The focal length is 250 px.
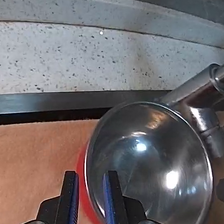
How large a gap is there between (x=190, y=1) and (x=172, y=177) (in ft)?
0.844

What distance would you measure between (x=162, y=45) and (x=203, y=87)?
15.6 centimetres

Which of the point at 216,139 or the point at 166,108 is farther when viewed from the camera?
the point at 216,139

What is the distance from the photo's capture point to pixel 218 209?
0.833 feet

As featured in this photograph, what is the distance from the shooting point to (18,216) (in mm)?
163

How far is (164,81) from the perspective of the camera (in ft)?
1.107

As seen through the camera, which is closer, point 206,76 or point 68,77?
point 206,76

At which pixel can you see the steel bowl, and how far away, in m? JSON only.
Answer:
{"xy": [151, 169], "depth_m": 0.187}

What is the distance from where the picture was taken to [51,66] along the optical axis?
0.870 feet

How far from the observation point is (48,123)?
0.659ft

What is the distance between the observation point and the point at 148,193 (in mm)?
182

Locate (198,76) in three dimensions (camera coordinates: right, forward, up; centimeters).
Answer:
(8.6, 23.5, 3.4)

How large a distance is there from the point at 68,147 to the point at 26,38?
141 millimetres

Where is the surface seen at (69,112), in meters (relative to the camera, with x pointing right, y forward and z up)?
(-0.043, 0.252, 0.000)

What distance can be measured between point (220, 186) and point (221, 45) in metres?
0.352

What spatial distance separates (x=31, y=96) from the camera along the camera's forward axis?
239 mm

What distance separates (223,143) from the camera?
0.238 metres

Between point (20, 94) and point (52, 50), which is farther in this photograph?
point (52, 50)
